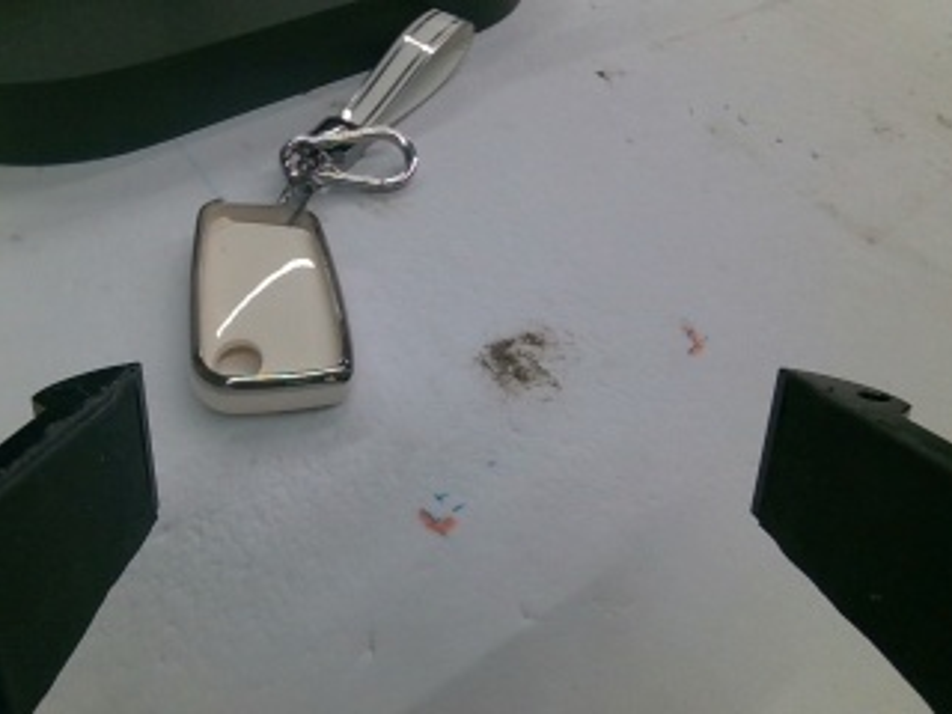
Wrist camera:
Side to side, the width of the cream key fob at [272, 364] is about 4.0 cm.
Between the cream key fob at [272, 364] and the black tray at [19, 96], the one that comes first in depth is the cream key fob.
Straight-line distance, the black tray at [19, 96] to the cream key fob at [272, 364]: 11.9 cm.
